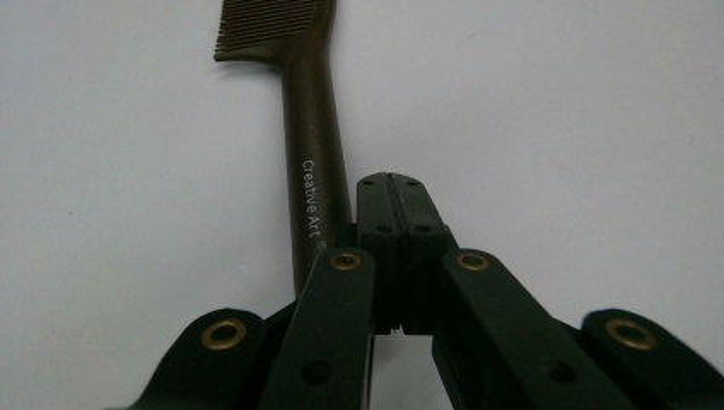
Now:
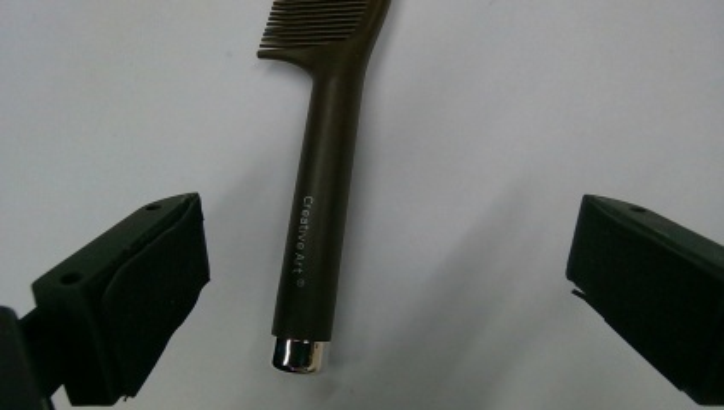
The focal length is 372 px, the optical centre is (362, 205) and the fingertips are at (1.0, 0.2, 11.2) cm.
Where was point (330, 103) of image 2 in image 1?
[306, 77]
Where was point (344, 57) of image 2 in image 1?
[309, 40]
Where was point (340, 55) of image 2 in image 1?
[305, 39]
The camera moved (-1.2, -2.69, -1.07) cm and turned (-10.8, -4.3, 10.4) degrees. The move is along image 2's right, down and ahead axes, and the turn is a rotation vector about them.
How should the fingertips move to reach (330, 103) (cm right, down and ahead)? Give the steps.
In image 1: (306, 77)
Lens distortion: small
Without the rotation = (306, 77) rotated by (10.8, 4.3, -10.4) degrees = (300, 6)
Shift in y = 6 - 103 = -97 px
Pixels from centre = 6 - 205 = -199 px
Depth = (focal length · move down - pixels from centre · move ahead) / shift = (372 · (-2.69) - (-199) · (-1.07)) / (-97) = (-1000.68 - 212.93) / (-97) = -1213.61 / (-97) = 12.5 cm
Right of the camera = (x - centre x) · depth / focal length = (330 - 362) · 12.5 / 372 = -1.1 cm
Down from the camera = (y - centre y) · depth / focal length = (103 - 205) · 12.5 / 372 = -3.4 cm
Offset = (right, down, depth) - fingertips = (-1.1, -3.4, 12.5) - (1.0, 0.2, 11.2) = (-2.1, -3.6, 1.3) cm
Between the fingers? no
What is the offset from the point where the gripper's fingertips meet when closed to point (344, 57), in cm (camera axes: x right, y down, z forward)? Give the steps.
In image 1: (309, 40)
Lens distortion: small
Without the rotation = (309, 40) rotated by (10.8, 4.3, -10.4) degrees = (295, -38)
Shift in y = -38 - 57 = -95 px
Pixels from centre = -38 - 205 = -243 px
Depth = (focal length · move down - pixels from centre · move ahead) / shift = (372 · (-2.69) - (-243) · (-1.07)) / (-95) = (-1000.68 - 260.01) / (-95) = -1260.69 / (-95) = 13.3 cm
Right of the camera = (x - centre x) · depth / focal length = (344 - 362) · 13.3 / 372 = -0.6 cm
Down from the camera = (y - centre y) · depth / focal length = (57 - 205) · 13.3 / 372 = -5.3 cm
Offset = (right, down, depth) - fingertips = (-0.6, -5.3, 13.3) - (1.0, 0.2, 11.2) = (-1.6, -5.5, 2.1) cm
Between the fingers? no
